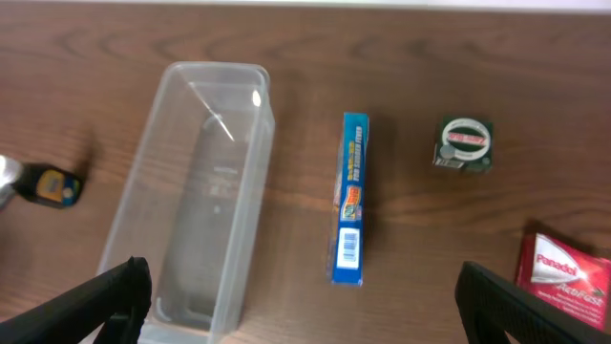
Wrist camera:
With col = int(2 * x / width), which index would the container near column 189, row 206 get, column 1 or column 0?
Column 0
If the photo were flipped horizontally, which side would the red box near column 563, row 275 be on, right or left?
Left
